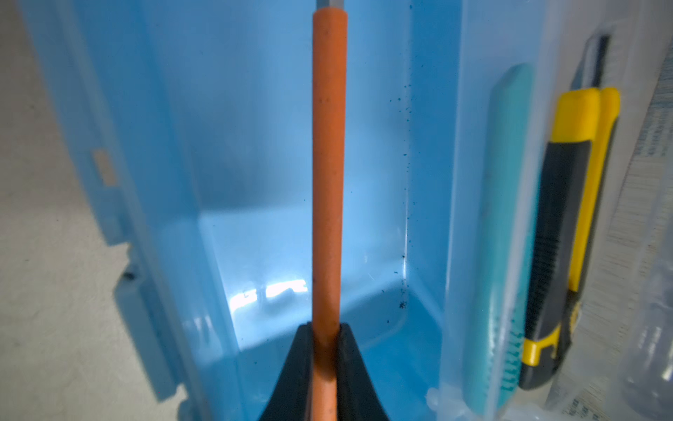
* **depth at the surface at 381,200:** 16.5 centimetres.
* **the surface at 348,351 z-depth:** 7.6 centimetres.
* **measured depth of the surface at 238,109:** 11.7 centimetres.
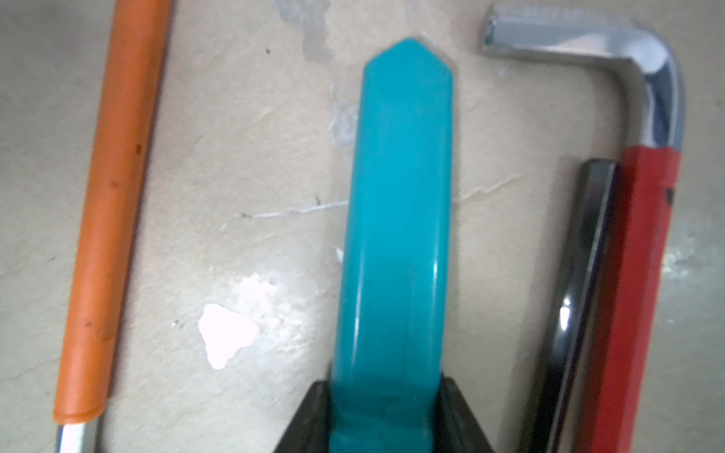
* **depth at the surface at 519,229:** 9.1 centimetres.
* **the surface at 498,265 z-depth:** 9.2 centimetres.
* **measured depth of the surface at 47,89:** 10.2 centimetres.
